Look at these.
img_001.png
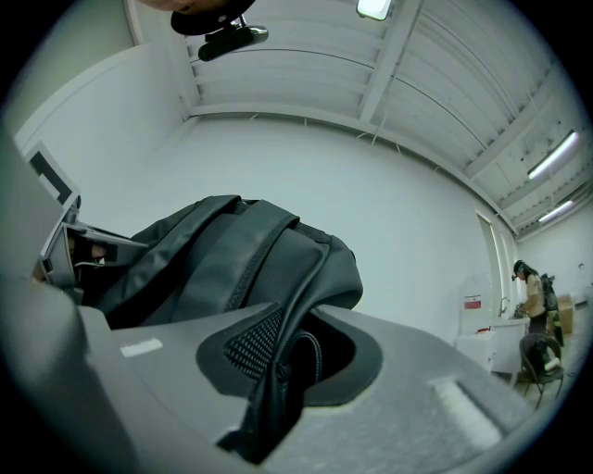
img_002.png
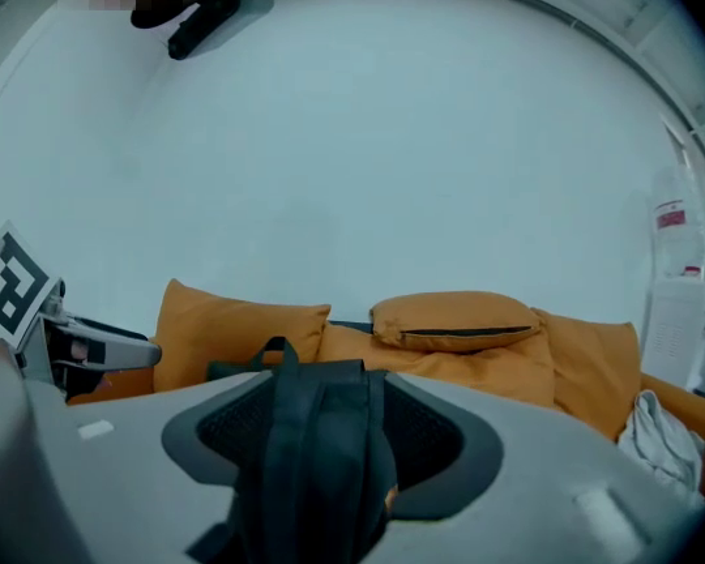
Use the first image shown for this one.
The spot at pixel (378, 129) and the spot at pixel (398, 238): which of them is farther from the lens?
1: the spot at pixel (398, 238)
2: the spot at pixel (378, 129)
2
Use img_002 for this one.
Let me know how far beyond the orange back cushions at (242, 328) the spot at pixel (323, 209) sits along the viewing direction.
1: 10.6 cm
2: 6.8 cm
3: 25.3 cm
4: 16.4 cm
4
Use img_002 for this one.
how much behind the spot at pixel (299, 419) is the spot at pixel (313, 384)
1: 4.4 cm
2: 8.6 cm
1
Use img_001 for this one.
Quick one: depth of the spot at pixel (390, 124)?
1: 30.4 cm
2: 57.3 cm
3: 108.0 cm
3
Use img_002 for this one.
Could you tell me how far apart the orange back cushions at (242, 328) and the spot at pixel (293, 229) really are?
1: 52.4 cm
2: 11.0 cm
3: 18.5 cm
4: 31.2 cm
4
